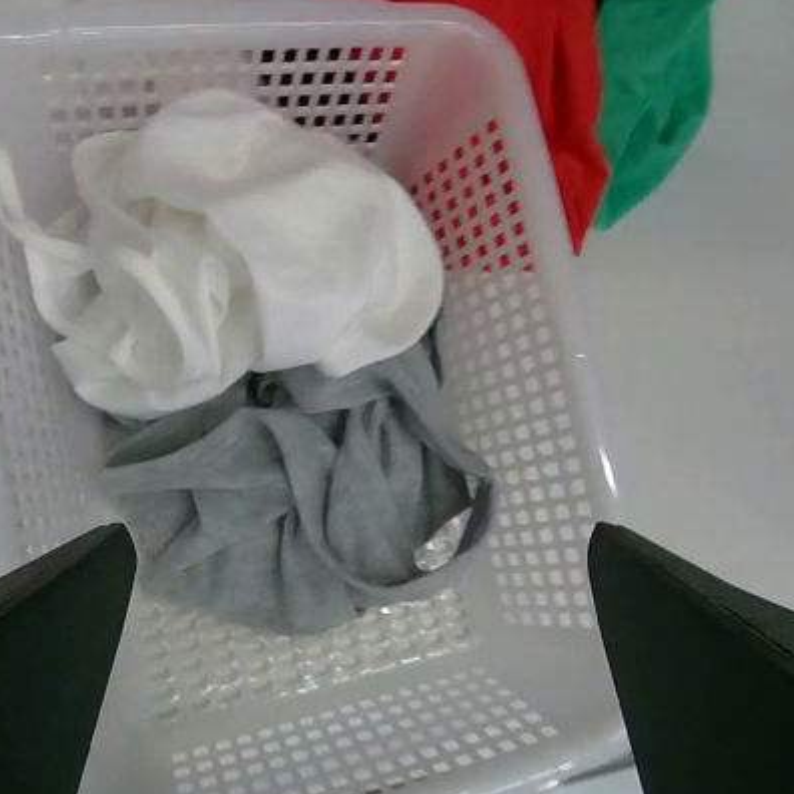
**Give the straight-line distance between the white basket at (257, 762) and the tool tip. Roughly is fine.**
It measures 247 mm.

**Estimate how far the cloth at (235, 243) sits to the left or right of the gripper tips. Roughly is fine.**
From here, 48 mm to the left.

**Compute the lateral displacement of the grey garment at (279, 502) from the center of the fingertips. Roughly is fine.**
I'd say 40 mm to the left.

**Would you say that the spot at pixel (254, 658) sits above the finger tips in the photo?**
No.

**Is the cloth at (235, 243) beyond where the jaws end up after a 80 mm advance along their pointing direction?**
Yes

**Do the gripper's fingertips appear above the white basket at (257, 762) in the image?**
Yes.

